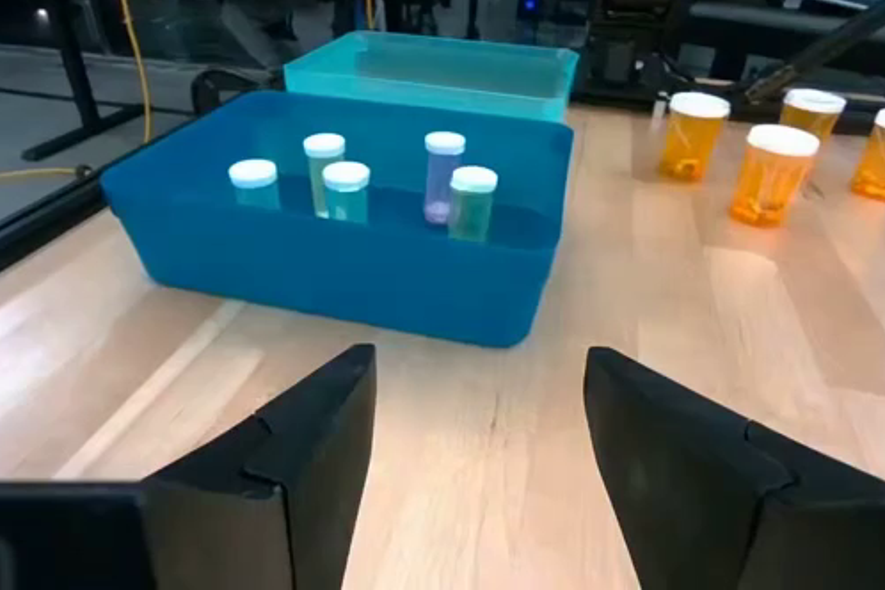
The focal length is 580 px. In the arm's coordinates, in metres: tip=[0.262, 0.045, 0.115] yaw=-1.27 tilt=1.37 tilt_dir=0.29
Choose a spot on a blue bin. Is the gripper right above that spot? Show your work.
Blue bin: at (382, 272)
Going straight down, the gripper lands: below the picture
Error right in the picture ≈ -0.030 m
Error up in the picture ≈ 0.173 m
Picture right, in the arm's axes = (cos(yaw), sin(yaw)) = (cos(-1.27), sin(-1.27)) = (0.296, -0.955)
Picture up, in the arm's axes = (-sin(yaw), cos(yaw)) = (0.955, 0.296)
Move = error right × picture right + error up × picture up = -0.030 × (0.296, -0.955) + 0.173 × (0.955, 0.296) = (0.156, 0.080) m
New position = tip + move = (0.262, 0.045) + (0.156, 0.080) = (0.418, 0.125) m
Length of the move = √(0.156² + 0.080²) = 0.175 m
Lined up (within 0.02 m)? 0.175 ≥ 0.02, so no
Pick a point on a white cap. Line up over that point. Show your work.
White cap: at (253, 173)
Going straight down, the gripper lands: below the picture
Error right in the picture ≈ -0.112 m
Error up in the picture ≈ 0.237 m
Picture right, in the arm's axes = (cos(yaw), sin(yaw)) = (cos(-1.27), sin(-1.27)) = (0.296, -0.955)
Picture up, in the arm's axes = (-sin(yaw), cos(yaw)) = (0.955, 0.296)
Move = error right × picture right + error up × picture up = -0.112 × (0.296, -0.955) + 0.237 × (0.955, 0.296) = (0.193, 0.177) m
New position = tip + move = (0.262, 0.045) + (0.193, 0.177) = (0.455, 0.222) m
Length of the move = √(0.193² + 0.177²) = 0.262 m
Lined up before the move (within 0.02 m)? 0.262 ≥ 0.02, so no
